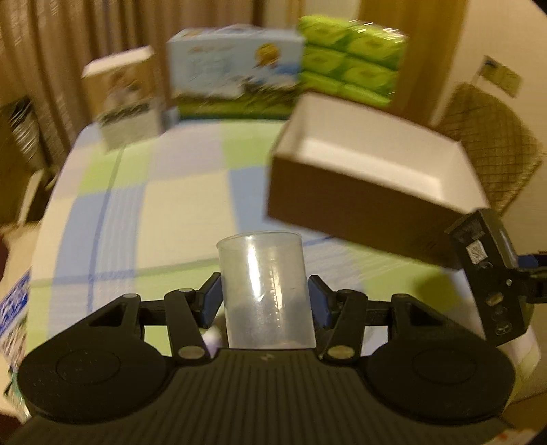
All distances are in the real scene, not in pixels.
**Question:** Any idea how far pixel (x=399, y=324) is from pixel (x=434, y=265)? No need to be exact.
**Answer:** about 14 inches

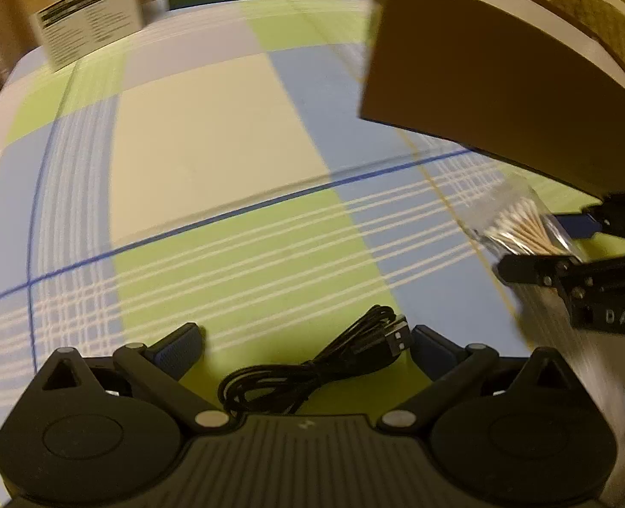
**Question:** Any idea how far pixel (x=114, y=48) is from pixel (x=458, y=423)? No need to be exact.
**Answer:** about 18 inches

